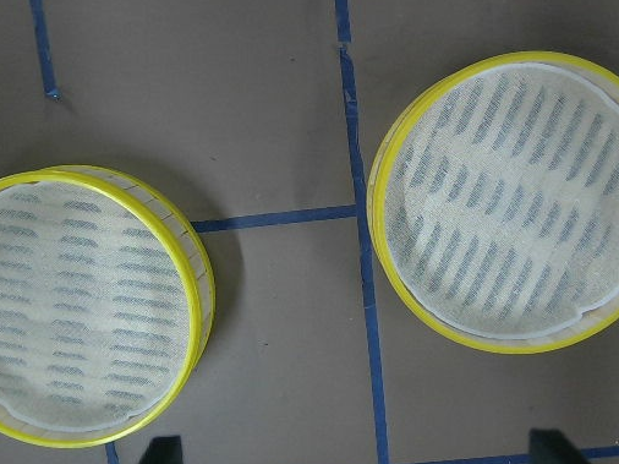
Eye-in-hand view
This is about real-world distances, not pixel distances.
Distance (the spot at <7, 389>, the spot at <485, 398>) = 41 cm.
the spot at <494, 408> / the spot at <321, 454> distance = 16 cm.
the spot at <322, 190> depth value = 47 cm.
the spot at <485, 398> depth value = 50 cm.
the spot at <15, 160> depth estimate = 48 cm.
